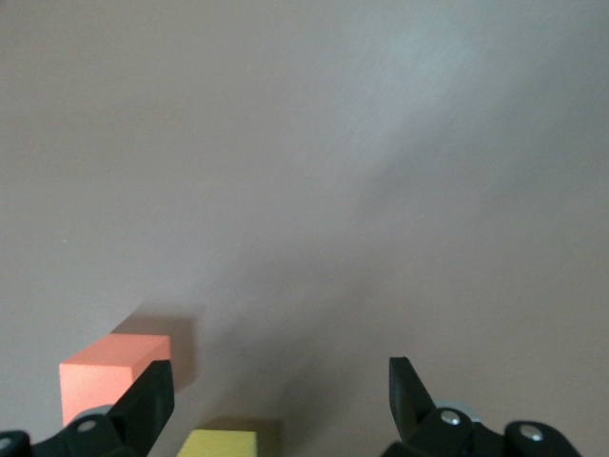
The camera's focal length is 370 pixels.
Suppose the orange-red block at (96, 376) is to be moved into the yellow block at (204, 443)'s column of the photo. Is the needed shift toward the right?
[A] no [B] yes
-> B
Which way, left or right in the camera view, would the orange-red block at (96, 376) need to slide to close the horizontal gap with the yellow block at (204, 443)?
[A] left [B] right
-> B
